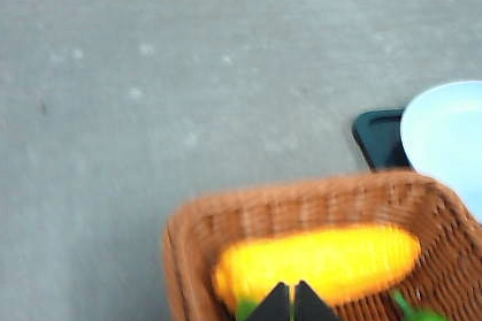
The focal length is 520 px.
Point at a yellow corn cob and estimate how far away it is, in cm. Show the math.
Pixel: (349, 264)
Edge pixels: (212, 280), (417, 257)
Size in pixels = √((417 − 212)² + (280 − 257)²) = 206 px
Physical size ≈ 13.3 cm
Distance from the camera = focal length × physical size / size in pixels = 520 × 13.3 / 206 = 33.6 cm
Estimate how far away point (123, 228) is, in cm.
38.7
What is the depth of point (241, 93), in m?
0.517
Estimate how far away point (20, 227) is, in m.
0.377
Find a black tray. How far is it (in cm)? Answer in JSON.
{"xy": [377, 137], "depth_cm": 48.6}
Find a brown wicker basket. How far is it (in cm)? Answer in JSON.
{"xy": [464, 279], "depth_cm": 33.7}
